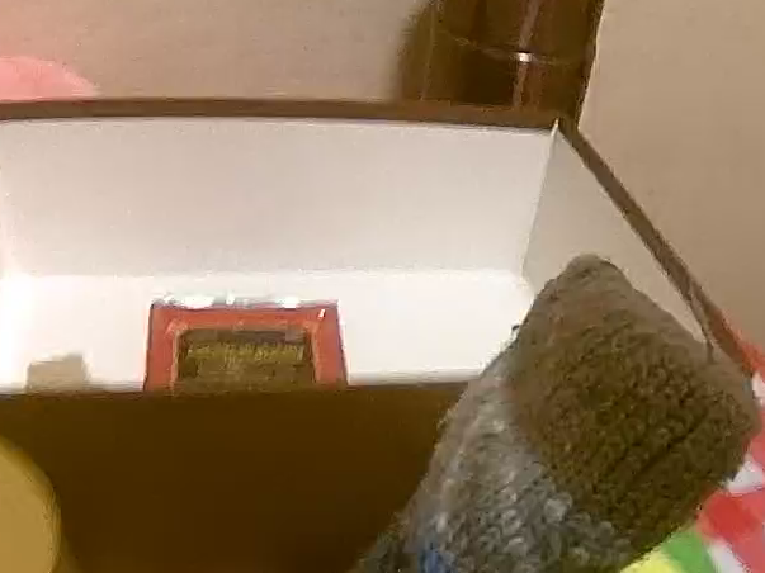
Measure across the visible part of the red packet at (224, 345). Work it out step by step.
Actual span ≈ 10.8 cm
Edges: (149, 345), (340, 347)
Span in the image = √((340 − 149)² + (347 − 345)²) = 191 px
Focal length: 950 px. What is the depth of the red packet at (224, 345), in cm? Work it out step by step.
Distance from the camera = focal length × actual span / span in the image = 950 × 10.8 / 191 = 53.7 cm
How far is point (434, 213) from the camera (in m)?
0.580
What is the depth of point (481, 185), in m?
0.577
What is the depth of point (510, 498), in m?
0.105
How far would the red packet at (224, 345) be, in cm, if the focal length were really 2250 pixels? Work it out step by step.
Distance from the camera = focal length × actual span / span in the image = 2250 × 10.8 / 191 = 127.2 cm
